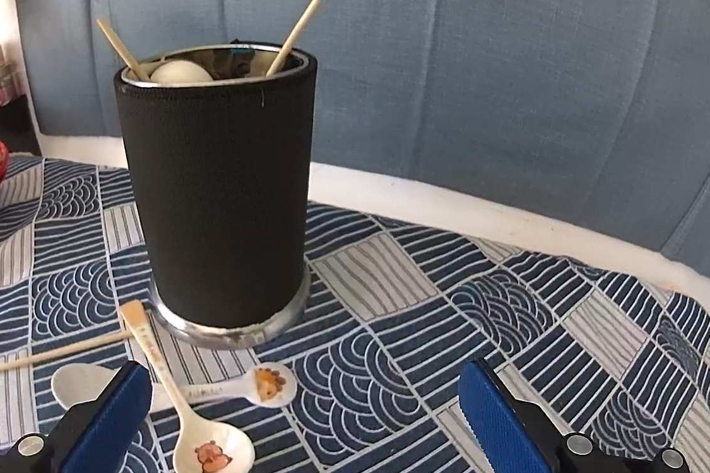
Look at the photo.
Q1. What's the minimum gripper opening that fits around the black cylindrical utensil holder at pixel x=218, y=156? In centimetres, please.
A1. 9.3 centimetres

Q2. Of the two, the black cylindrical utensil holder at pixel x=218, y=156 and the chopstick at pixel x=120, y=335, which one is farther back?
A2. the chopstick

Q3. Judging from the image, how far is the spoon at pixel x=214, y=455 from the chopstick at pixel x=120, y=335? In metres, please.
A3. 0.105 metres

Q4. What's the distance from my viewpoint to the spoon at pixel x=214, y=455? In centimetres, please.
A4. 18.0 centimetres

